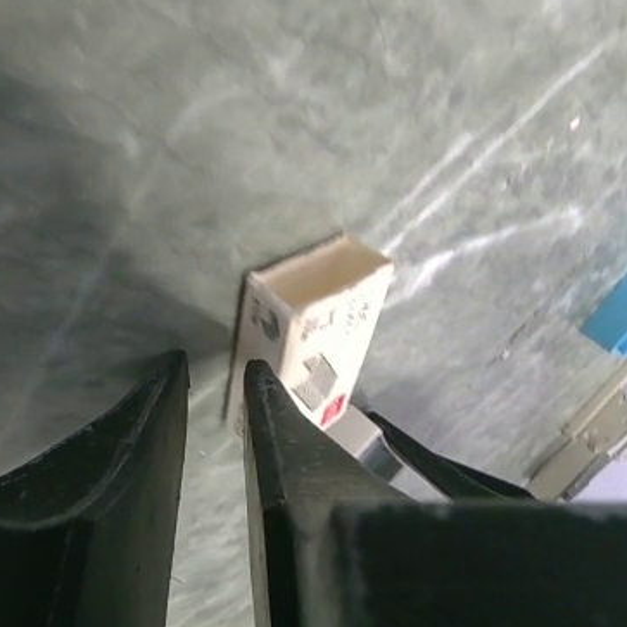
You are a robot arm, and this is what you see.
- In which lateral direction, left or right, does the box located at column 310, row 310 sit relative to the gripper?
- I'm going with right.
